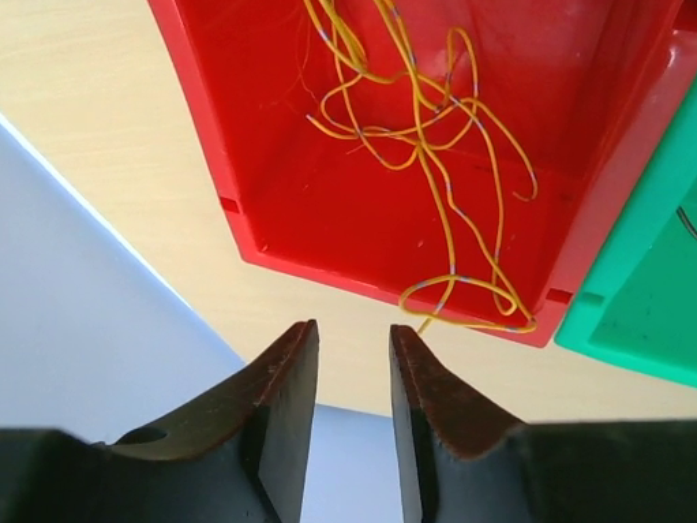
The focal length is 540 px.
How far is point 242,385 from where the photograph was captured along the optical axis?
96 mm

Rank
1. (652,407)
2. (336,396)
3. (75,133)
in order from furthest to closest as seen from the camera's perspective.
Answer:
(336,396), (652,407), (75,133)

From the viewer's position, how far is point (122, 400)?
0.418 meters

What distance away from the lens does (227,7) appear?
0.145 m

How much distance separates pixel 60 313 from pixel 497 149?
1.038 feet

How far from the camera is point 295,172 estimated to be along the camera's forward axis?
0.676ft

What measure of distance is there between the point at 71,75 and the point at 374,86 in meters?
0.171

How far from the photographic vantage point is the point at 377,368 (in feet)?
1.456

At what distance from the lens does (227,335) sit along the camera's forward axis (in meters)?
0.500

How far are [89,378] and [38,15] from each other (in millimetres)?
247

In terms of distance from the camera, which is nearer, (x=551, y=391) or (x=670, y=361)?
(x=670, y=361)

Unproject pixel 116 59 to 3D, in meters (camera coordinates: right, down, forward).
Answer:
(-0.111, -0.097, 0.261)

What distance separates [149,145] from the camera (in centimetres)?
30.7

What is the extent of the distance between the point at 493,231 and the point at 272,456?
13.6 cm

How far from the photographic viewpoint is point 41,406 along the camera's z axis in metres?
0.362

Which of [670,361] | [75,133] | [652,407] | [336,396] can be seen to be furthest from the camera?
[336,396]

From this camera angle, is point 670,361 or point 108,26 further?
point 108,26

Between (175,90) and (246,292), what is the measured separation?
0.185 m

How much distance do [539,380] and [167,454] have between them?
0.350 metres

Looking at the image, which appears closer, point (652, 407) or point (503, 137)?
point (503, 137)

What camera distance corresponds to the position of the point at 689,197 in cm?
19.5

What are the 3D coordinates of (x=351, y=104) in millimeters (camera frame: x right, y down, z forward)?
(1, -64, 221)

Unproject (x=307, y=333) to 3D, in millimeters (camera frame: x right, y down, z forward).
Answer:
(-10, 18, 131)
